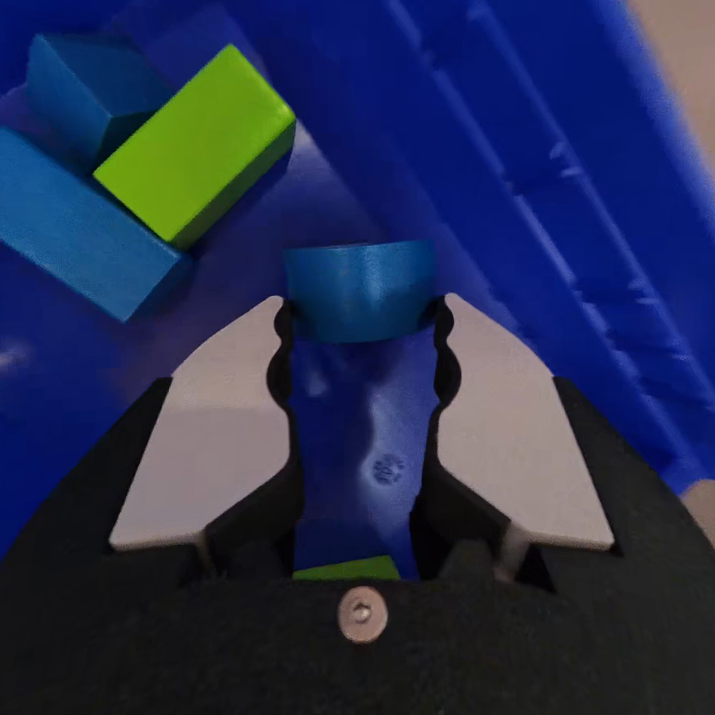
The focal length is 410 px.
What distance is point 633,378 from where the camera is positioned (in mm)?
153

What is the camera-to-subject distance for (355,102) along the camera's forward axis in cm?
16.1

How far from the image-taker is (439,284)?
183 mm

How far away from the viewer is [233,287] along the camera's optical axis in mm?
166

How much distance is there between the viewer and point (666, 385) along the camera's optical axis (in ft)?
0.464

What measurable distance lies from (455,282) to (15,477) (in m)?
0.182

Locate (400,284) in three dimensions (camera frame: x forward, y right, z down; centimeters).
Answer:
(12.5, 1.3, -2.3)

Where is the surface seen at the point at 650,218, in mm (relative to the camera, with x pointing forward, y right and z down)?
(100, 75, -36)

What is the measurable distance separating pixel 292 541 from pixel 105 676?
0.492ft

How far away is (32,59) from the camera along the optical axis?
4.88 inches

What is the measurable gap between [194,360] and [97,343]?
0.286ft

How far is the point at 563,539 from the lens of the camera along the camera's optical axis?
62 millimetres

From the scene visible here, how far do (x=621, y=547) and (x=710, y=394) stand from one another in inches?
4.03

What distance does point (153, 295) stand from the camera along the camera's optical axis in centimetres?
13.9

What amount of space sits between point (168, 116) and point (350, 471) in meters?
0.153

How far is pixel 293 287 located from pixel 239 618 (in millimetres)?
95

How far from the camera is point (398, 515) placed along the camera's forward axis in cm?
19.9

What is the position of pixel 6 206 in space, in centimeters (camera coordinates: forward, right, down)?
(12.0, -10.3, -4.5)
